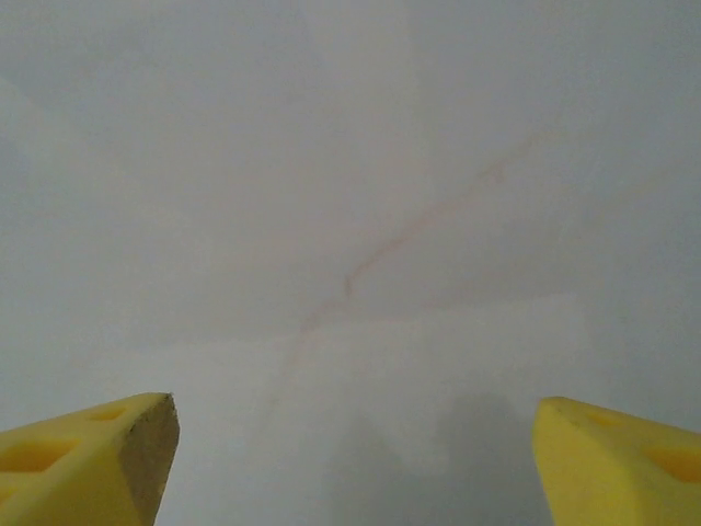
Is point (644, 35) nearer than 10 centimetres to the camera or not? -> No
Is point (338, 138) nearer than 12 centimetres to the camera or not? -> No
Is point (624, 186) nearer than 30 centimetres to the camera or not? -> Yes
Is point (286, 240) nearer than 37 centimetres to the camera or not? -> Yes
Is point (490, 339) nearer than 40 centimetres to the camera or not? -> Yes
Is point (448, 309) nearer than 40 centimetres to the camera or not? -> Yes
Need depth of point (385, 215) from the camera. (in cm) Just the number. -> 19.6
